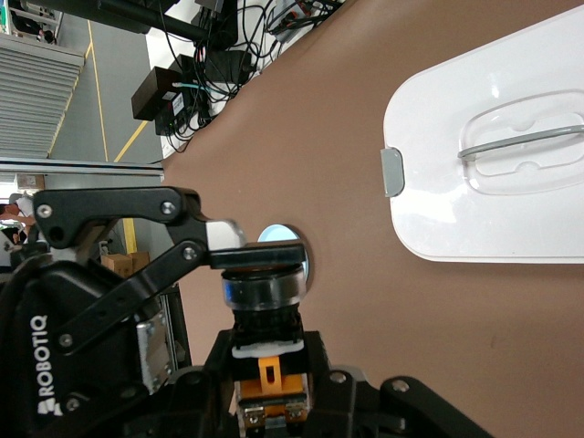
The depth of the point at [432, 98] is 16.7in.
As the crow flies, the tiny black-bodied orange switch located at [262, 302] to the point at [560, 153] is 13.9in.
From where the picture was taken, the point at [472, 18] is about 20.8in away.
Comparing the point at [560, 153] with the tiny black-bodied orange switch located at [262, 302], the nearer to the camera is the tiny black-bodied orange switch located at [262, 302].
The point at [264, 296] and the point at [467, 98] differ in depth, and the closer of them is the point at [264, 296].
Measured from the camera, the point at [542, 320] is 18.8in away.
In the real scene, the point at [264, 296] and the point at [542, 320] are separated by 20.0in, point to point.
